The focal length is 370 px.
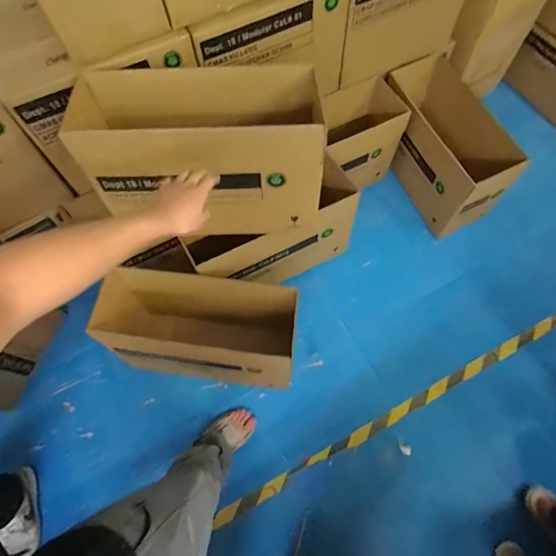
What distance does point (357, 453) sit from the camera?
1.183 meters

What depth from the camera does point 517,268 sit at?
1.701 meters

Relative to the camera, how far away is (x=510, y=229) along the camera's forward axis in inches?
70.70

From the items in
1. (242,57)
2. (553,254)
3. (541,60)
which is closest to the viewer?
(242,57)

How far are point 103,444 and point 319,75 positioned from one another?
4.655 ft

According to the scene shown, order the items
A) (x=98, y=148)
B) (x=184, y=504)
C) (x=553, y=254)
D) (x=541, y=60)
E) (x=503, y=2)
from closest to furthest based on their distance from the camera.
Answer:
(x=184, y=504) < (x=98, y=148) < (x=503, y=2) < (x=541, y=60) < (x=553, y=254)

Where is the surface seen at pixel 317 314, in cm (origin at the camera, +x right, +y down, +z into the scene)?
(14.5, 13.4, 136.0)

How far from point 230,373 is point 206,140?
0.803m

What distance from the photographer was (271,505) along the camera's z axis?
1132mm

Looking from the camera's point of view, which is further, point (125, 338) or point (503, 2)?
point (503, 2)

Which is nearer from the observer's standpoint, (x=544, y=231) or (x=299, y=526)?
(x=299, y=526)

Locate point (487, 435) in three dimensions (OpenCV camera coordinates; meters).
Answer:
(0.684, 0.515, 1.209)

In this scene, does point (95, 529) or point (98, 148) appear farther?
point (98, 148)

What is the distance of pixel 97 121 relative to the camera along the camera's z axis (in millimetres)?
897

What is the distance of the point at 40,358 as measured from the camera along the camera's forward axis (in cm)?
130.1

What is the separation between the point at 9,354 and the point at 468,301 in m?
1.660

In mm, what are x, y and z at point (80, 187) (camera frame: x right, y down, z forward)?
(-578, -266, 1083)

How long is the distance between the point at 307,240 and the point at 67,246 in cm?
90.4

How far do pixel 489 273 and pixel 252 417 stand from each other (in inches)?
45.68

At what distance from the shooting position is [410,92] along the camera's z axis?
4.667 ft

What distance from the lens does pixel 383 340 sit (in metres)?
1.331

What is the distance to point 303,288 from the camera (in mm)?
1393

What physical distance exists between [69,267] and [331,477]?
1073 mm
